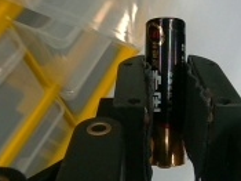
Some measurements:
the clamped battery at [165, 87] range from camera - 9.0 centimeters
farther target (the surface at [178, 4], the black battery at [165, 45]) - the surface at [178, 4]
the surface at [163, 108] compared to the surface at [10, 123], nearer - the surface at [163, 108]
